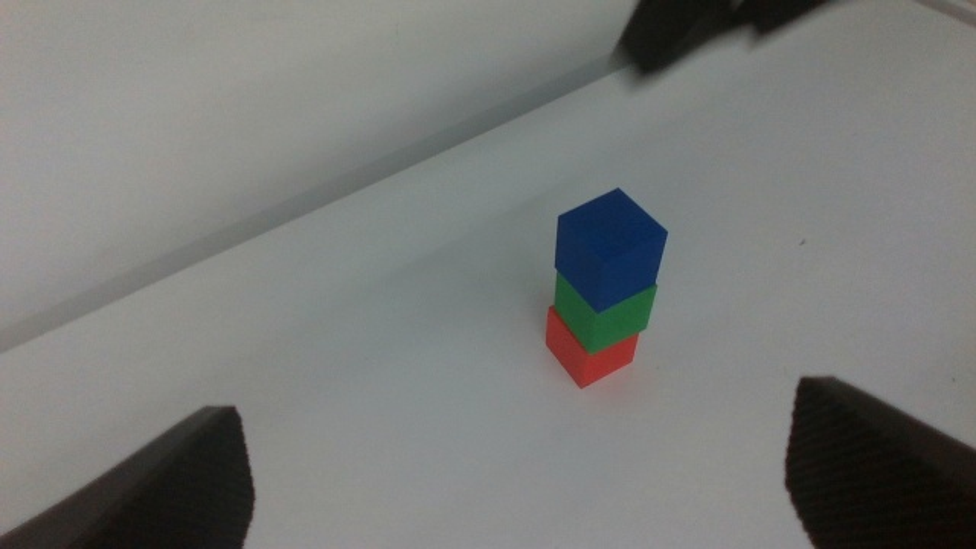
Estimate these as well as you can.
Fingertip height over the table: 13.7 inches
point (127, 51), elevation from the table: 6.7 inches
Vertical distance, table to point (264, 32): 5.7 inches
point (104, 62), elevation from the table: 6.6 inches
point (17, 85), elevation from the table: 6.9 inches
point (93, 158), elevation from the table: 3.7 inches
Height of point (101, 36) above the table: 7.4 inches
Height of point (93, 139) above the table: 4.4 inches
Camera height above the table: 18.1 inches
